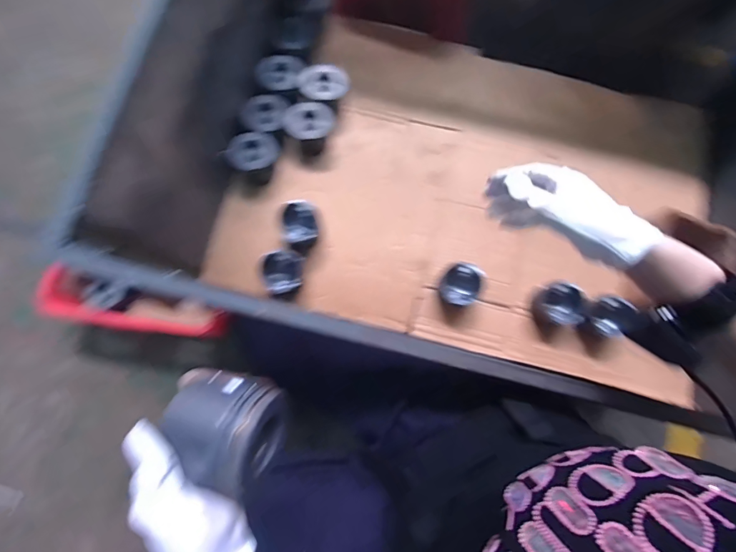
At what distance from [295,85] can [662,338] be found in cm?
80.2

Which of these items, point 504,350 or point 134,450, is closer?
point 134,450

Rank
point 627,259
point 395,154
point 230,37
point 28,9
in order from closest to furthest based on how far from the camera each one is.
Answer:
1. point 627,259
2. point 230,37
3. point 395,154
4. point 28,9

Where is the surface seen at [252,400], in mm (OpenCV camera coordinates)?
(-98, 105, 342)

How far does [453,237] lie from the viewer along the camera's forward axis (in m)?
0.909

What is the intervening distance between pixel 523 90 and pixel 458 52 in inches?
7.27

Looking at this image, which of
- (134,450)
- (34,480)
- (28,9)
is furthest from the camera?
(28,9)

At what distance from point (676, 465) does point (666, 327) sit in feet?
0.503

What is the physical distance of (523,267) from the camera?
35.59 inches

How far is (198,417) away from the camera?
32.7 cm

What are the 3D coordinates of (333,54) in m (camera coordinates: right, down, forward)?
(-0.083, -0.532, 0.972)

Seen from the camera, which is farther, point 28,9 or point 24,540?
point 28,9

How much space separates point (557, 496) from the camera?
0.890 feet

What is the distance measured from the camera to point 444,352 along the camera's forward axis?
0.465 meters

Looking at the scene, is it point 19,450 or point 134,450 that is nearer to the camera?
point 134,450

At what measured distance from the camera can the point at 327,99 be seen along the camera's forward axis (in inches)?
34.11

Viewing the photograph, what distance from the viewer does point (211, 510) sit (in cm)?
32.3

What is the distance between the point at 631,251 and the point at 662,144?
2.578ft

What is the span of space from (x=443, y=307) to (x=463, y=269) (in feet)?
0.305

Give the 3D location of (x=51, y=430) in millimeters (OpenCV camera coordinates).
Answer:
(-835, 409, 1070)

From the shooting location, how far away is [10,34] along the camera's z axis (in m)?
1.338

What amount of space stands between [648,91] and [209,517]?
1363 mm

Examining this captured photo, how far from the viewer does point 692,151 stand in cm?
90.4
